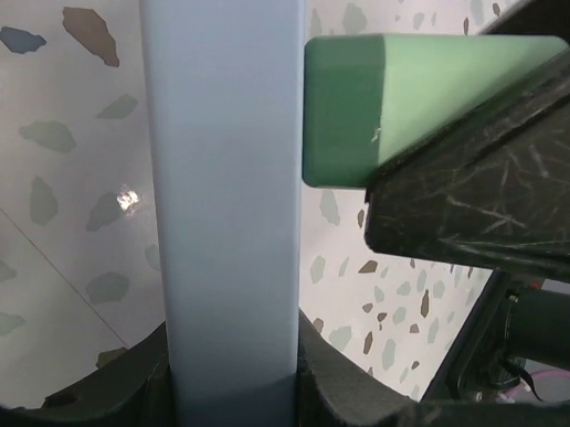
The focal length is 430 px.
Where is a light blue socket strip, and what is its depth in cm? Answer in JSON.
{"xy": [222, 31], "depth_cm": 6.7}
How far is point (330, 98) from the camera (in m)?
0.075
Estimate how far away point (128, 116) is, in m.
0.146
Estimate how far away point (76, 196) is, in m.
0.138
